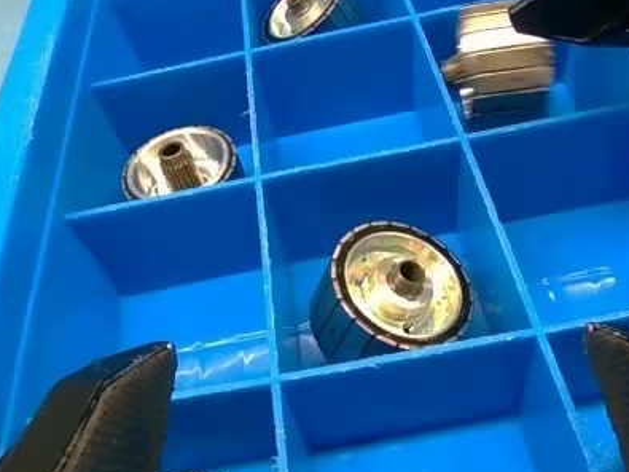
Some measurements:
Prompt: distance camera the surface at (77, 416)
Response: Roughly 7.3 cm.

Prompt: distance camera the surface at (379, 337)
Response: Roughly 13.7 cm.

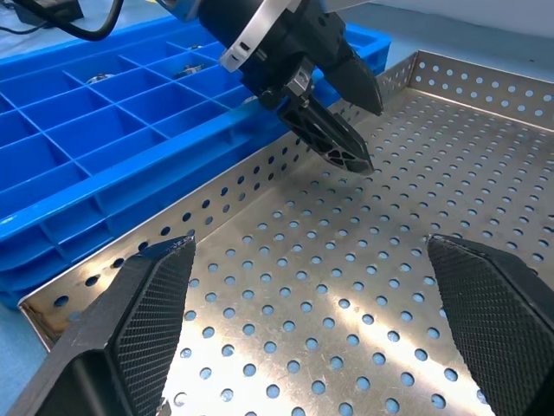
Prompt: distance camera the surface at (384, 244)
Response: Roughly 23.6 cm.

Prompt: distance camera the surface at (399, 362)
Response: Roughly 17.8 cm.

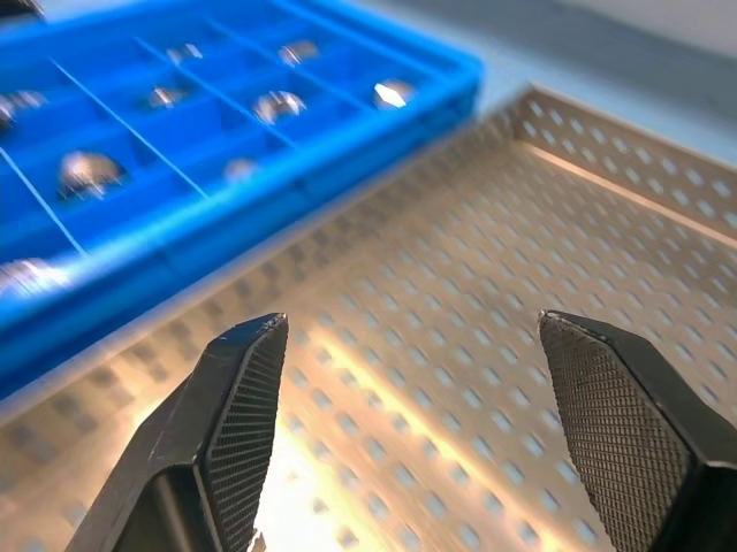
Prompt: distance camera the surface at (577, 377)
Response: Roughly 8.6 cm.

Prompt: distance camera the surface at (591, 136)
Response: Roughly 31.6 cm.

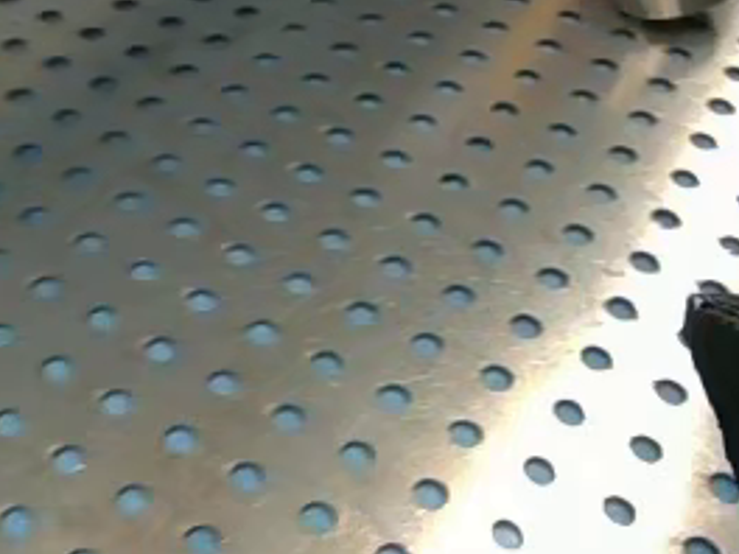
Prompt: distance camera the surface at (356, 9)
Response: Roughly 31.1 cm.

Prompt: distance camera the surface at (155, 300)
Response: Roughly 24.0 cm.

